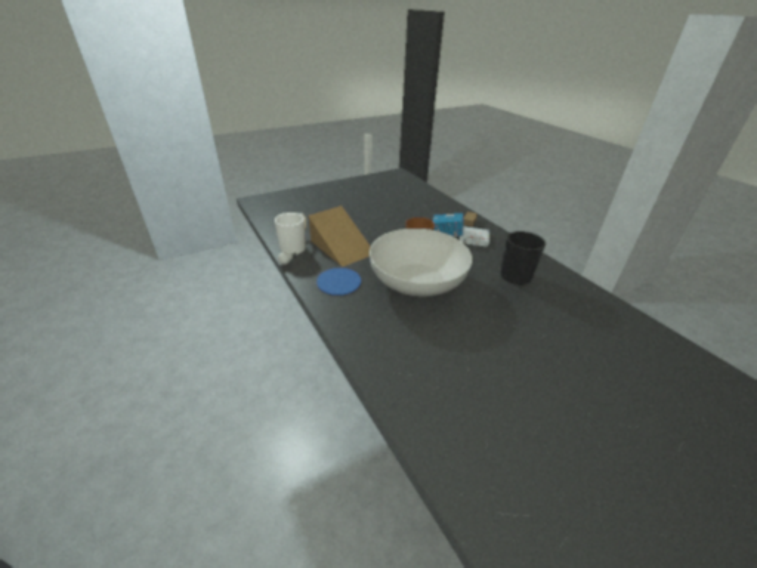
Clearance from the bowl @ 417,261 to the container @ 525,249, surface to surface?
approx. 8.8 centimetres

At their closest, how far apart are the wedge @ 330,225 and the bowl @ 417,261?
approx. 6.5 centimetres

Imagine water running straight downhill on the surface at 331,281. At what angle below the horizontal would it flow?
approx. 0 deg

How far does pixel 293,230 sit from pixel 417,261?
approx. 31.8 centimetres

